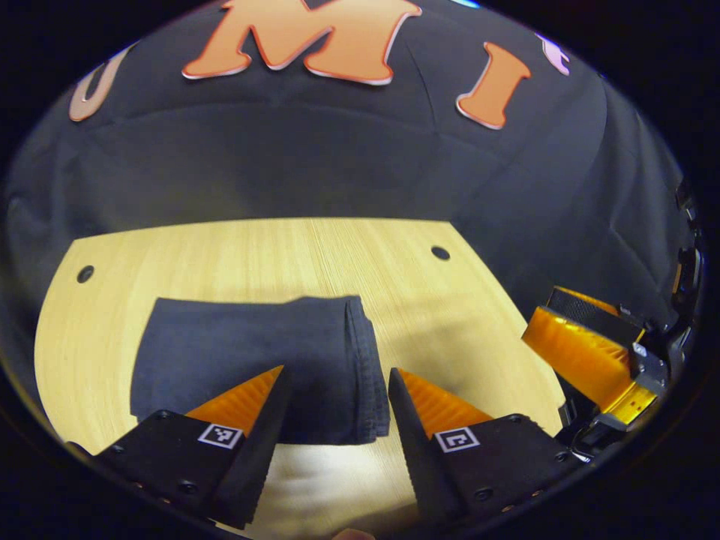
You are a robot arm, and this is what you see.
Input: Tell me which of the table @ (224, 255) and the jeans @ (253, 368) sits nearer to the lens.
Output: The jeans
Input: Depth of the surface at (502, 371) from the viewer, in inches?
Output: About 13.9 in
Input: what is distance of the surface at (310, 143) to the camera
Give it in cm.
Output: About 38.7 cm
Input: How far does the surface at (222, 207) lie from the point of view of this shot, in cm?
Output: About 44.2 cm
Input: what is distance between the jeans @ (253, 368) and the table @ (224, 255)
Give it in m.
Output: About 0.263 m
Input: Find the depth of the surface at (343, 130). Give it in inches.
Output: About 15.0 in
